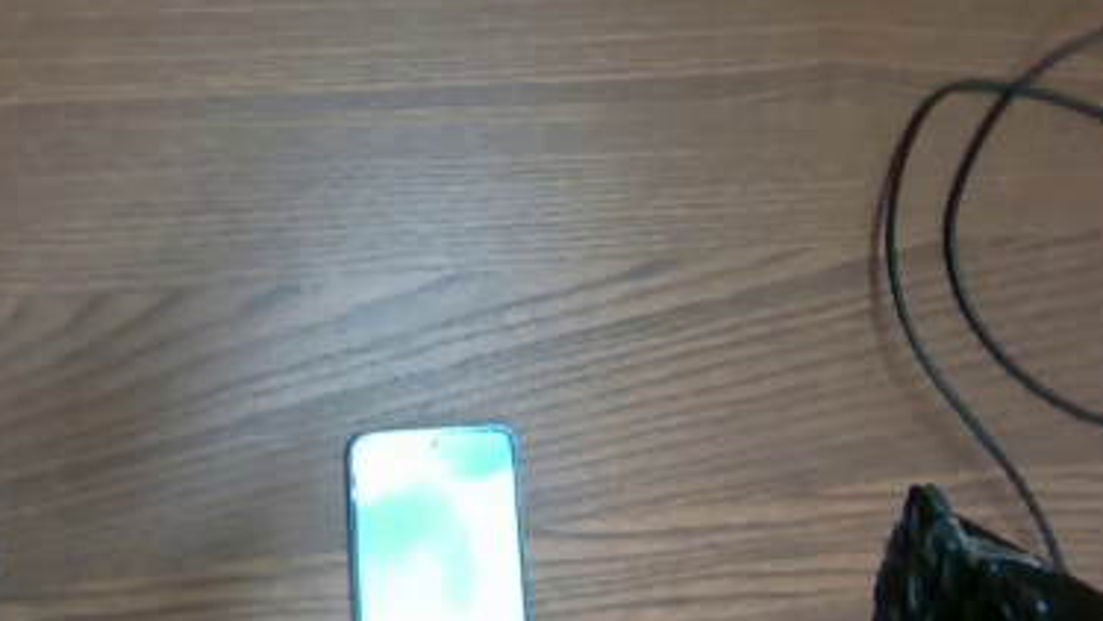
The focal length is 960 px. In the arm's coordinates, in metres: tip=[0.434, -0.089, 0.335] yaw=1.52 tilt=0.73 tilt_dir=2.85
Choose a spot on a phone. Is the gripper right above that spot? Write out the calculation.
Phone: at (436, 554)
Going straight down, the gripper lands at: (270, 479)
Offset right in the image ~ 0.074 m
Offset up in the image ~ -0.031 m
Image right, in the arm's axes = (cos(yaw), sin(yaw)) = (cos(1.52), sin(1.52)) = (0.051, 0.999)
Image up, in the arm's axes = (-sin(yaw), cos(yaw)) = (-0.999, 0.051)
Move = offset right * image right + offset up * image up = 0.074 * (0.051, 0.999) + (-0.031) * (-0.999, 0.051) = (0.035, 0.072) m
Target = tip + move = (0.434, -0.089) + (0.035, 0.072) = (0.469, -0.017) m
Length of the move = sqrt(0.035**2 + 0.072**2) = 0.080 m
Lined up (within 0.02 m)? 0.080 >= 0.02, so no
